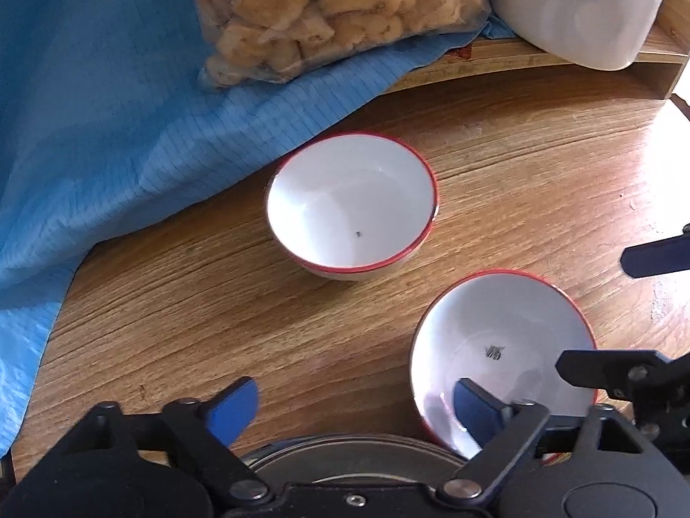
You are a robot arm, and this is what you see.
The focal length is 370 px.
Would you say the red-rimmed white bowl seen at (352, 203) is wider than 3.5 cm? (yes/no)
Yes
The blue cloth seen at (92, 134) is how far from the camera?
It's roughly 16.5 cm from the lens.
